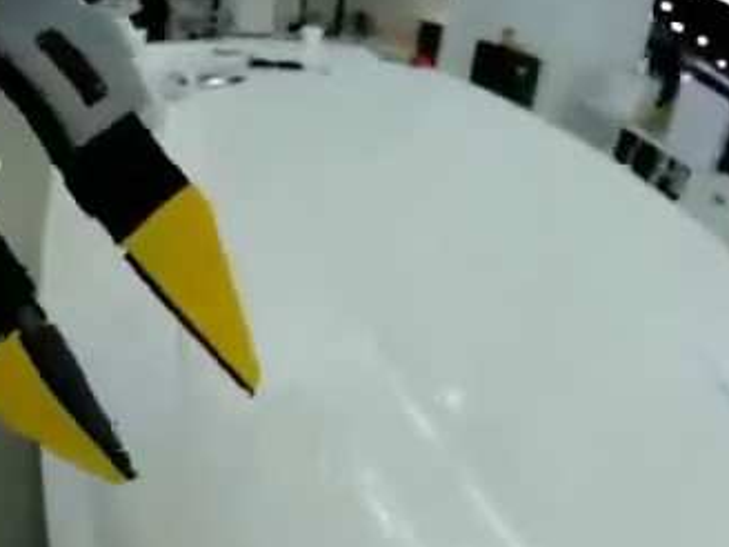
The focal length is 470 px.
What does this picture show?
A gripper with yellow and black fingertips is held open over a mostly empty, glossy white table in a bright indoor space.
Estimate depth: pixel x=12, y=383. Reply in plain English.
The depth is 8 centimetres.
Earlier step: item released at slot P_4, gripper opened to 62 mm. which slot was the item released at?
It was released at slot P_4.
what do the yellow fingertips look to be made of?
Probably plastic or rubber
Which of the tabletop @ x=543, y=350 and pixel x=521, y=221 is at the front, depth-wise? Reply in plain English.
The tabletop @ x=543, y=350 is the nearer one.
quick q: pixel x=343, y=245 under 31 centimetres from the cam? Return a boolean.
false
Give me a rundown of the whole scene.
Two yellow-tipped gripper fingers reach in from the left over a shiny white surface that is mostly bare. A few small items sit along its far edge. Behind it is a blurry indoor space with pale walls, dark boxy shapes and bright lights at the top right.
